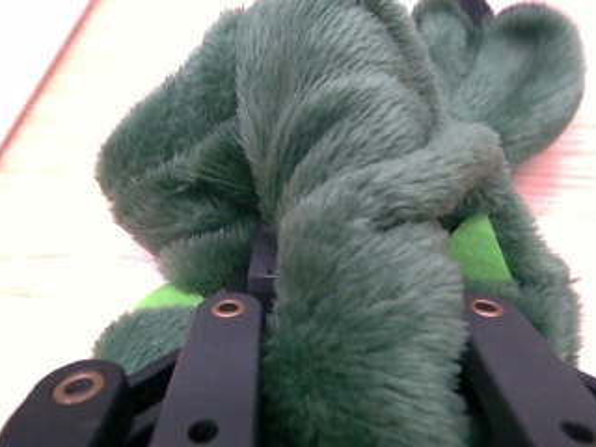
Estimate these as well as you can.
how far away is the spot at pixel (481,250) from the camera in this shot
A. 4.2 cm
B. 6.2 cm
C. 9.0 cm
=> C. 9.0 cm
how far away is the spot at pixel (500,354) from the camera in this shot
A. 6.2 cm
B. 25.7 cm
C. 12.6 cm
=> A. 6.2 cm
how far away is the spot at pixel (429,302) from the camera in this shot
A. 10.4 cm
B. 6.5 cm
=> B. 6.5 cm
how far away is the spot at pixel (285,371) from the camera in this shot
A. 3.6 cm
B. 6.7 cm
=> B. 6.7 cm
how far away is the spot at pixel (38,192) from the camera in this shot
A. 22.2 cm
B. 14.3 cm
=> B. 14.3 cm
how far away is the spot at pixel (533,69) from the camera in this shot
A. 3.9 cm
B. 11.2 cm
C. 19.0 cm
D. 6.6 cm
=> B. 11.2 cm
